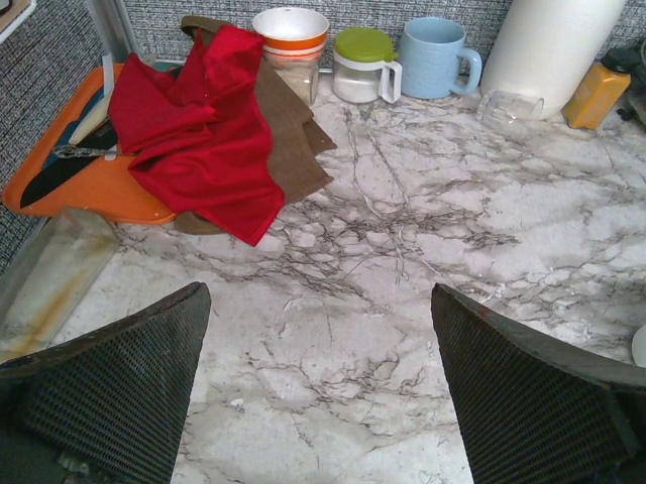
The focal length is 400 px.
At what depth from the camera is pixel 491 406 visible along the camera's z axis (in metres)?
0.095

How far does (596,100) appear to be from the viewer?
1.815ft

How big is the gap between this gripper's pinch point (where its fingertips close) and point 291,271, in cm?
28.3

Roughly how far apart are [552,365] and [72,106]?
0.667 m

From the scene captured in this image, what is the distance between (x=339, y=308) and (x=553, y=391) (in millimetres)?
342

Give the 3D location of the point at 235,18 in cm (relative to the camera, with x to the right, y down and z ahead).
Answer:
(-14.3, -37.0, 64.4)

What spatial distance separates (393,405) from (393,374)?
0.028 metres

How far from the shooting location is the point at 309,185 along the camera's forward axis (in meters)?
0.502

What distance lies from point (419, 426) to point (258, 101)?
434 millimetres

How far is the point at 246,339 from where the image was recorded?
0.385 meters

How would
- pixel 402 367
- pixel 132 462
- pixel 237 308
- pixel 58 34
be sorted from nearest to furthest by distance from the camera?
pixel 132 462
pixel 402 367
pixel 237 308
pixel 58 34

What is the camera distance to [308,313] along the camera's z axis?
0.404 m

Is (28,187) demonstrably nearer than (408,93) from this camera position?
Yes

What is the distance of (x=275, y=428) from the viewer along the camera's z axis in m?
0.341

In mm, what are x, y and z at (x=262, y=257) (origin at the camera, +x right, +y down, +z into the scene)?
(-66, 16, 440)

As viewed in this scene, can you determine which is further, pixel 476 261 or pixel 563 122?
pixel 563 122

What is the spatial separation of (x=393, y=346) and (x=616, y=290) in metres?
0.263

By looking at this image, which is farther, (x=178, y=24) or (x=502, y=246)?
(x=178, y=24)

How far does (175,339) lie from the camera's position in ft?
0.380

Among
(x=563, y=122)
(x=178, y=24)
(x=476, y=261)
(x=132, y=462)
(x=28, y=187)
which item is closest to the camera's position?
(x=132, y=462)

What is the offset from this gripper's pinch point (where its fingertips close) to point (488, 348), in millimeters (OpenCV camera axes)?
(47, 8, -53)

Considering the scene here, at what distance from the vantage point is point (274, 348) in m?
0.382

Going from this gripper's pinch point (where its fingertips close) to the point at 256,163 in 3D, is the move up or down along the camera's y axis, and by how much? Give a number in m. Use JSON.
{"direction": "up", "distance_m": 0.118}

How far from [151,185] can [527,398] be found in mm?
409

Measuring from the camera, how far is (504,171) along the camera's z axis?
1.752 ft

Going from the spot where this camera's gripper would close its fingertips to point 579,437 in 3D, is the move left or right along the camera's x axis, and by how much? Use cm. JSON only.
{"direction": "right", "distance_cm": 4.7}

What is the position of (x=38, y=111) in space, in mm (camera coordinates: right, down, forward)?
(-369, -172, 509)
